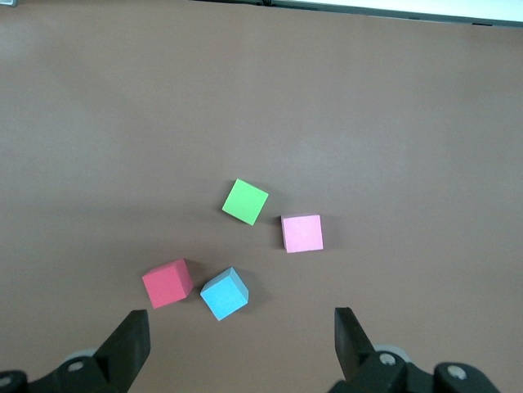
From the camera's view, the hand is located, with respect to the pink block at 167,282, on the right.
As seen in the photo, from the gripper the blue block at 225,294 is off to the left.
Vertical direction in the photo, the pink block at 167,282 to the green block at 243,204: up.
